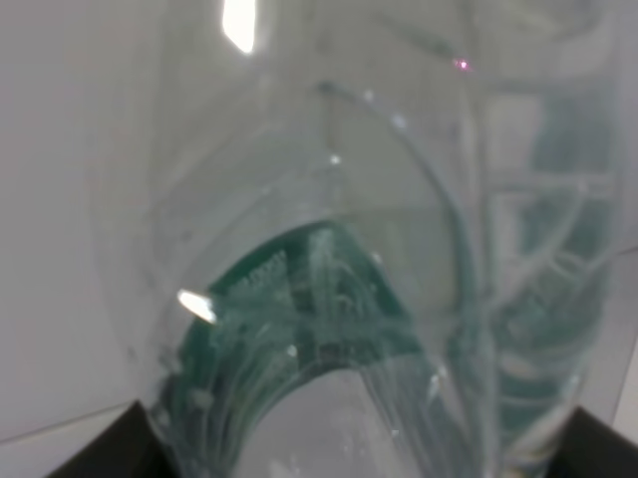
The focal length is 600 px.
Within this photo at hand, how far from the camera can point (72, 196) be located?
0.205 m

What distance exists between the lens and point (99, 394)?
233 mm

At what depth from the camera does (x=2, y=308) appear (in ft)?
0.686

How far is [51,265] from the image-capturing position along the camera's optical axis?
21.2 cm

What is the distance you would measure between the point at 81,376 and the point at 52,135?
91mm

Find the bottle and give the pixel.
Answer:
[319, 300]

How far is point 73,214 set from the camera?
208mm

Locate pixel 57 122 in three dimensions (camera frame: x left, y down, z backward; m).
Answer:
(0.086, -0.039, -0.196)

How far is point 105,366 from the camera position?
0.757 ft

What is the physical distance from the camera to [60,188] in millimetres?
203

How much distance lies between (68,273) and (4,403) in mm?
55

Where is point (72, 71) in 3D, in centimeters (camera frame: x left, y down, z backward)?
(7.9, -5.4, -19.1)

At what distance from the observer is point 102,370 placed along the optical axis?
23.1 centimetres
